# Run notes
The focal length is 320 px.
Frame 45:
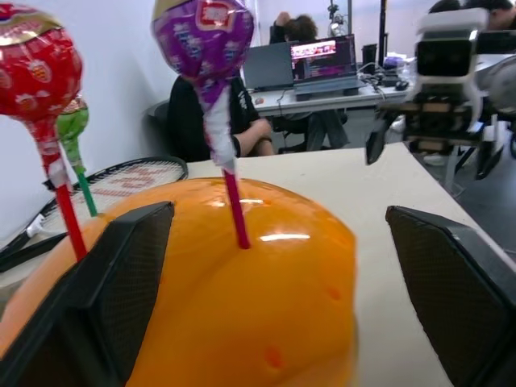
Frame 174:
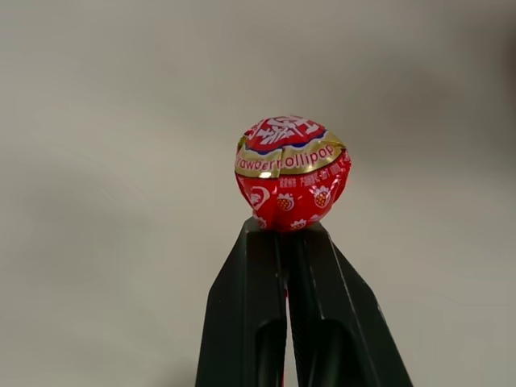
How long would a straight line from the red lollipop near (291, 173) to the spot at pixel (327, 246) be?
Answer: 18 millimetres
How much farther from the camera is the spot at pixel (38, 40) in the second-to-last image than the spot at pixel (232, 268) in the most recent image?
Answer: 50 millimetres
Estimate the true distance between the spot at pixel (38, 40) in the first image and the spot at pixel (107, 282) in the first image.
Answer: 108 millimetres
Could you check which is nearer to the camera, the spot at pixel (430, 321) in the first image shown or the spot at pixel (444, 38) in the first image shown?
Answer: the spot at pixel (430, 321) in the first image shown
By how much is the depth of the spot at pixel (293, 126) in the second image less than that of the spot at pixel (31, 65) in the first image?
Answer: 39 millimetres
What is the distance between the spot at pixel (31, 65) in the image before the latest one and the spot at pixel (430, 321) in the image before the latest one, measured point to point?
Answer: 154 millimetres
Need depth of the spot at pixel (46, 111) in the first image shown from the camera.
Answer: 126 millimetres
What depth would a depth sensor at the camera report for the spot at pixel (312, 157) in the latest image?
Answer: 74 millimetres
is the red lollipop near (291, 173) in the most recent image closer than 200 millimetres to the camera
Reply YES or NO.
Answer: YES
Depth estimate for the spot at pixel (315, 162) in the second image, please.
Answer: 73 millimetres
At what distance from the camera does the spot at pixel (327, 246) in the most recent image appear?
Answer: 73 millimetres
